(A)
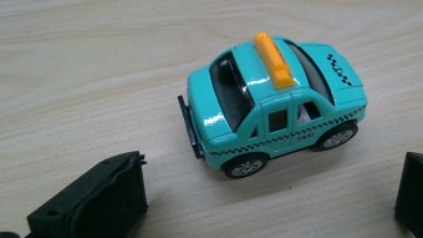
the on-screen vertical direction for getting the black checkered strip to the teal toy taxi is up
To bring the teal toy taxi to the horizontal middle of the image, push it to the left.
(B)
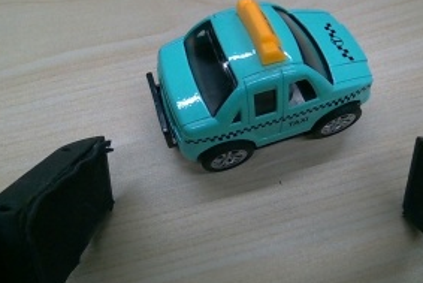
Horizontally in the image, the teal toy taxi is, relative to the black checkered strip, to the left.
